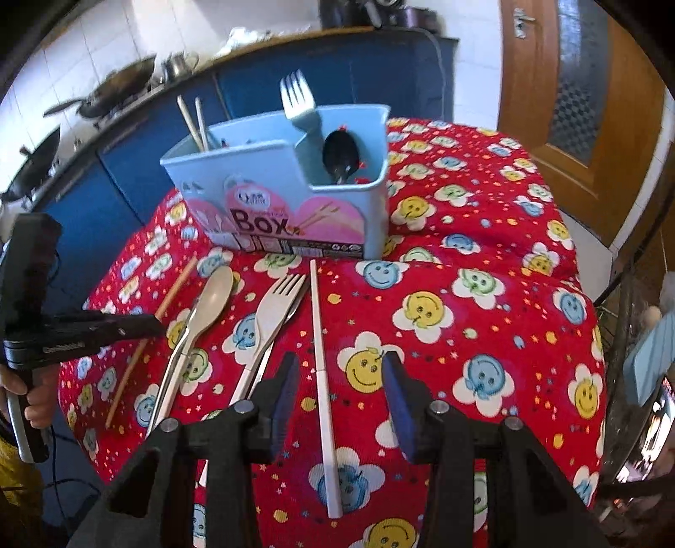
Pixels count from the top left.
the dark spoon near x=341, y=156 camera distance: 7.0 inches
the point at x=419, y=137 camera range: 12.5 inches
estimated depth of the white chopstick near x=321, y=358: 6.0 inches
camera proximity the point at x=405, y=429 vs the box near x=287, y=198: the point at x=405, y=429
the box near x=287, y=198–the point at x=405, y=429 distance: 6.1 inches
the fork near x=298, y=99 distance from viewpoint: 6.2 inches
